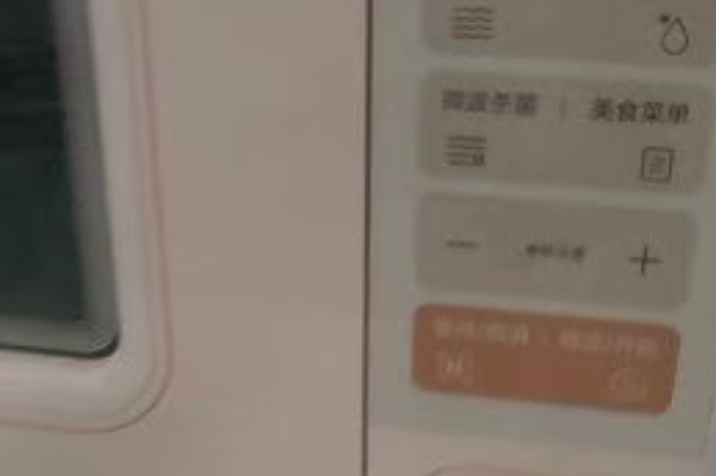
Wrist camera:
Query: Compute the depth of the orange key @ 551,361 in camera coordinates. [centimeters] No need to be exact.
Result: approximately 24 cm
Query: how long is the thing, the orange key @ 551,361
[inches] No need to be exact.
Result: approximately 2 in
